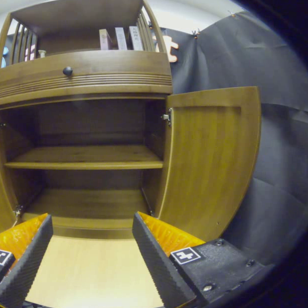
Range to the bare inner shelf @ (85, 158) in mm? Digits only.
505

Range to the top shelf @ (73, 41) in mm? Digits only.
591

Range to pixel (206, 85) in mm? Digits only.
1078

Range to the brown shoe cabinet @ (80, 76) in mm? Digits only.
351

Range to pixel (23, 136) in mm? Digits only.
501

